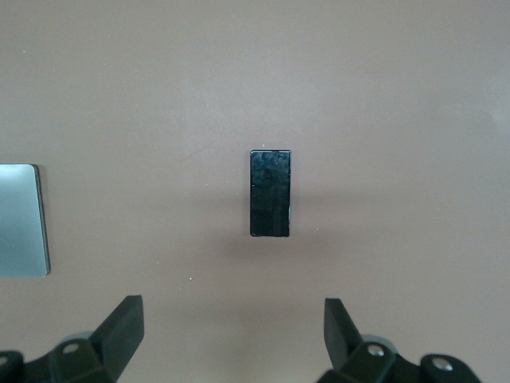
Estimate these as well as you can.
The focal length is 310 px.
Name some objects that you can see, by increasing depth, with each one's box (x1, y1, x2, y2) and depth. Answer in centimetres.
black smartphone: [250, 150, 292, 237]; 55.2 cm
silver laptop: [0, 164, 49, 277]; 56.8 cm

